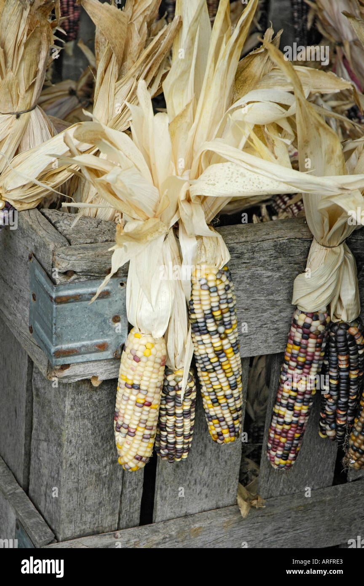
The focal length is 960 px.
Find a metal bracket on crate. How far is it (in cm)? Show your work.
Location: (76, 318)
Edges: (30, 297), (125, 339)
Apparent span = sqrt((125 - 30)^2 + (339 - 297)^2) = 104 px
True span: about 9.9 cm
Depth = focal length * true span / apparent span = 960 * 9.9 / 104 = 91.4 cm
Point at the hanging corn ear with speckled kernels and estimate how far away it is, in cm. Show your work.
Location: (177, 380)
Edges: (174, 238), (174, 461)
Apparent span = 461 - 238 = 223 px
True span: about 21.9 cm
Depth = focal length * true span / apparent span = 960 * 21.9 / 223 = 94.3 cm
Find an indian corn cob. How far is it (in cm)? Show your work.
Location: (216, 350)
Edges: (207, 266), (225, 442)
Apparent span = sqrt((225 - 207)^2 + (442 - 266)^2) = 177 px
True span: about 17.0 cm
Depth = focal length * true span / apparent span = 960 * 17.0 / 177 = 92.2 cm
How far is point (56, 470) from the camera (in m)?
0.994
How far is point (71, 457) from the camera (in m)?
0.979
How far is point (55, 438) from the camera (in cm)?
98.7
